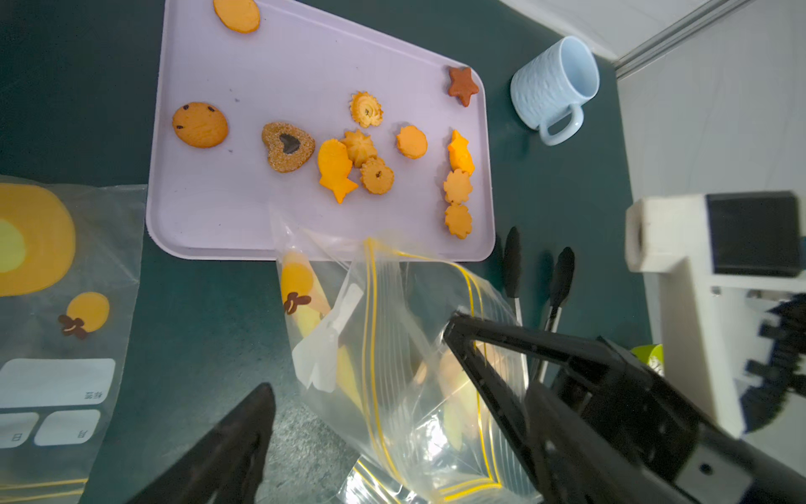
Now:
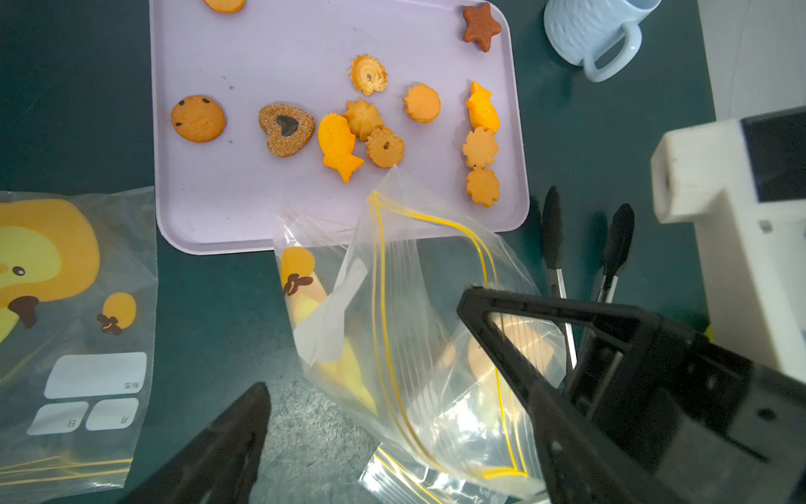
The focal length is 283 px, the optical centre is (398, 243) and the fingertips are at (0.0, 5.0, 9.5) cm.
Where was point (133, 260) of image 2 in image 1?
[113, 258]
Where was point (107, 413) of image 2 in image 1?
[62, 426]
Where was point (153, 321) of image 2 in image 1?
[128, 326]
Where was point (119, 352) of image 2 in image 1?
[82, 358]
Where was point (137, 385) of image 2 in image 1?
[101, 395]
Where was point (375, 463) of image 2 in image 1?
[355, 477]
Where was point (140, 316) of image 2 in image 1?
[113, 318]
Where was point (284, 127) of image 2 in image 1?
[286, 144]
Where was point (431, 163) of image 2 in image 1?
[415, 195]
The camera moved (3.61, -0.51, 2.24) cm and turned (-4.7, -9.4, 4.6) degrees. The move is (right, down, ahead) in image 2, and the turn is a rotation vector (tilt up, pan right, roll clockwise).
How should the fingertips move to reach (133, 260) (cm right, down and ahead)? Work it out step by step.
Match in image 1: (113, 258)
Lens distortion: small
With the camera's turn undone = (113, 258) rotated by (4.7, 9.4, -4.6) degrees = (196, 252)
Disparity in x = 196 - 133 = 63 px
Pixels from centre = 196 - 398 = -202 px
Depth = (focal length · move right - pixels from centre · move ahead) / disparity = (283 · 3.61 - (-202) · 2.24) / 63 = (1021.63 - (-452.48)) / 63 = 1474.11 / 63 = 23.4 cm
Right of the camera = (x - centre x) · depth / focal length = (133 - 398) · 23.4 / 283 = -21.9 cm
Down from the camera = (y - centre y) · depth / focal length = (260 - 243) · 23.4 / 283 = 1.4 cm
Offset = (right, down, depth) - fingertips = (-21.9, 1.4, 23.4) - (0.0, 5.0, 9.5) = (-21.9, -3.6, 13.9) cm
Between the fingers? no
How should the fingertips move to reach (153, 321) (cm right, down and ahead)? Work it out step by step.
Match in image 1: (128, 326)
Lens distortion: small
With the camera's turn undone = (128, 326) rotated by (4.7, 9.4, -4.6) degrees = (215, 309)
Disparity in x = 215 - 153 = 62 px
Pixels from centre = 215 - 398 = -183 px
Depth = (focal length · move right - pixels from centre · move ahead) / disparity = (283 · 3.61 - (-183) · 2.24) / 62 = (1021.63 - (-409.92)) / 62 = 1431.55 / 62 = 23.1 cm
Right of the camera ≈ -20.1 cm
Down from the camera ≈ 6.0 cm
Offset = (right, down, depth) - fingertips = (-20.1, 6.0, 23.1) - (0.0, 5.0, 9.5) = (-20.1, 1.0, 13.6) cm
Between the fingers? no
